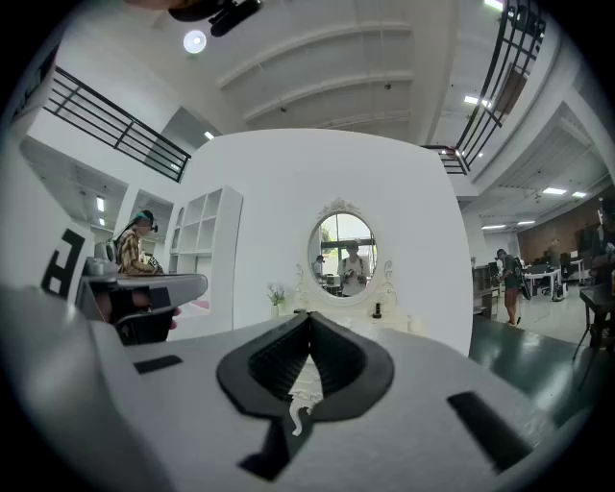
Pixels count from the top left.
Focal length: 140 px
Query: Report the point-to-point distance between the spot at <343, 122> and the spot at <420, 274>. Answer in cm. Digits only.
Result: 477.2
Query: Which lies at a shorter distance from the camera: the spot at <198, 185> or the spot at <420, 274>?
Result: spot at <420, 274>
Query: Tell me the distance from the camera to the spot at <194, 156>. Answer in cm. Digits only.
Result: 229.0
Query: Along the viewing direction, how far away is the spot at <297, 288> in cm? Digits only.
Result: 96.2
Query: how about the spot at <333, 284>, is it farther than 210 cm from the camera
Result: No.
Query: In this picture, how far from the camera is the spot at <343, 122> in cm? Digits only.
Result: 356.3
Query: If I'm looking through this camera, how far away is the spot at <250, 264> in cm? Digits only.
Result: 116.0
